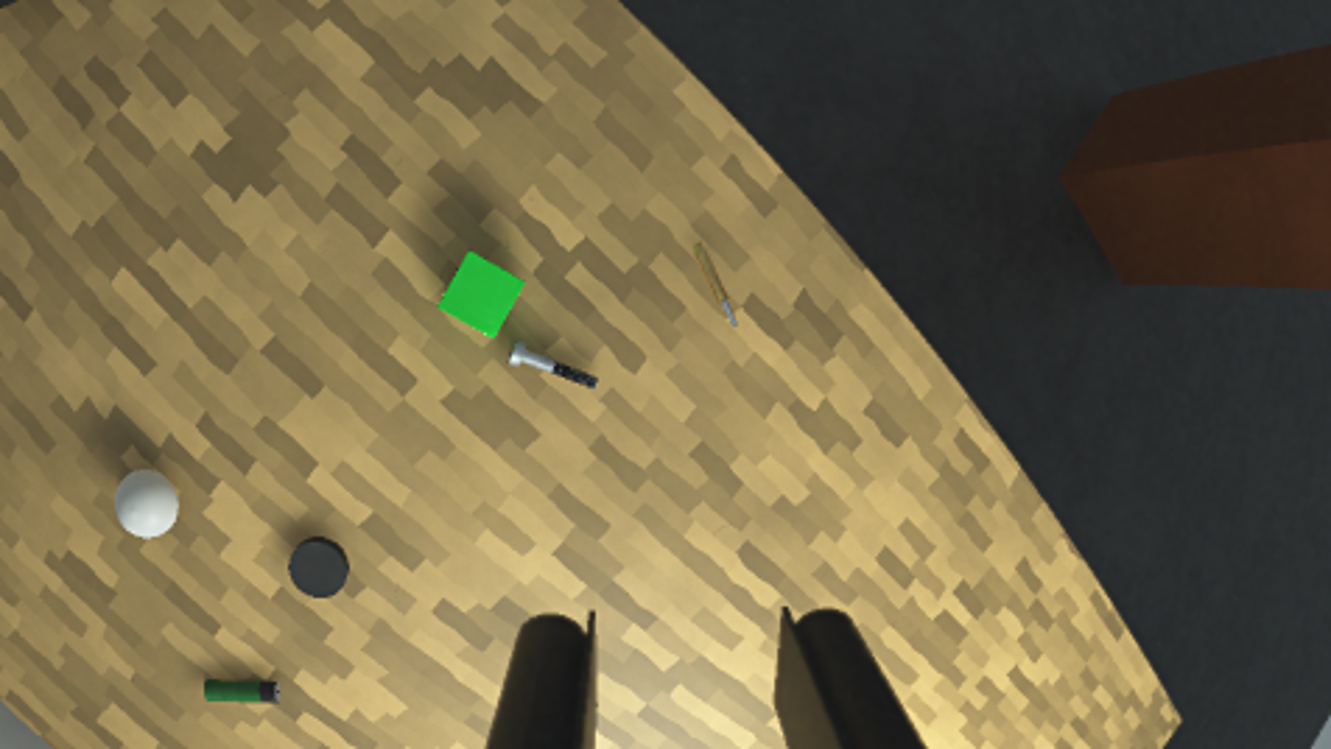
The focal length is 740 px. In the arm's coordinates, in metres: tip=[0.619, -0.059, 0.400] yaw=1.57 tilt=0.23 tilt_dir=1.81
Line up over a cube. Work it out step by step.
Cube: pixel (482, 294)
Where the gripper would land: (524, 401)
Error right in the image ~ -0.024 m
Error up in the image ~ 0.062 m
Image right, in the arm's axes = (cos(yaw), sin(yaw)) = (cos(1.57), sin(1.57)) = (0.001, 1.000)
Image up, in the arm's axes = (-sin(yaw), cos(yaw)) = (-1.000, 0.001)
Move = error right * image right + error up * image up = -0.024 * (0.001, 1.000) + 0.062 * (-1.000, 0.001) = (-0.062, -0.024) m
New position = tip + move = (0.619, -0.059) + (-0.062, -0.024) = (0.557, -0.083) m
Length of the move = sqrt((-0.062)**2 + (-0.024)**2) = 0.066 m
Lined up already (within 0.02 m)? 0.066 >= 0.02, so no
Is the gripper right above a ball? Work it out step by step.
Ball: pixel (146, 504)
Where the gripper would land: (524, 401)
Error right in the image ~ -0.221 m
Error up in the image ~ -0.047 m
Image right, in the arm's axes = (cos(yaw), sin(yaw)) = (cos(1.57), sin(1.57)) = (0.001, 1.000)
Image up, in the arm's axes = (-sin(yaw), cos(yaw)) = (-1.000, 0.001)
Move = error right * image right + error up * image up = -0.221 * (0.001, 1.000) + (-0.047) * (-1.000, 0.001) = (0.047, -0.221) m
New position = tip + move = (0.619, -0.059) + (0.047, -0.221) = (0.666, -0.280) m
Length of the move = sqrt(0.047**2 + (-0.221)**2) = 0.226 m
Lined up (within 0.02 m)? 0.226 >= 0.02, so no
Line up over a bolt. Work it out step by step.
Bolt: pixel (549, 364)
Where the gripper would land: (524, 401)
Error right in the image ~ 0.014 m
Error up in the image ~ 0.022 m
Image right, in the arm's axes = (cos(yaw), sin(yaw)) = (cos(1.57), sin(1.57)) = (0.001, 1.000)
Image up, in the arm's axes = (-sin(yaw), cos(yaw)) = (-1.000, 0.001)
Move = error right * image right + error up * image up = 0.014 * (0.001, 1.000) + 0.022 * (-1.000, 0.001) = (-0.022, 0.014) m
New position = tip + move = (0.619, -0.059) + (-0.022, 0.014) = (0.597, -0.045) m
Length of the move = sqrt((-0.022)**2 + 0.014**2) = 0.026 m
Lined up already (within 0.02 m)? 0.026 >= 0.02, so no
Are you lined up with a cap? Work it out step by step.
Cap: pixel (320, 565)
Where the gripper would land: (524, 401)
Error right in the image ~ -0.126 m
Error up in the image ~ -0.093 m
Image right, in the arm's axes = (cos(yaw), sin(yaw)) = (cos(1.57), sin(1.57)) = (0.001, 1.000)
Image up, in the arm's axes = (-sin(yaw), cos(yaw)) = (-1.000, 0.001)
Move = error right * image right + error up * image up = -0.126 * (0.001, 1.000) + (-0.093) * (-1.000, 0.001) = (0.093, -0.126) m
New position = tip + move = (0.619, -0.059) + (0.093, -0.126) = (0.712, -0.185) m
Length of the move = sqrt(0.093**2 + (-0.126)**2) = 0.157 m
Lined up (within 0.02 m)? 0.157 >= 0.02, so no
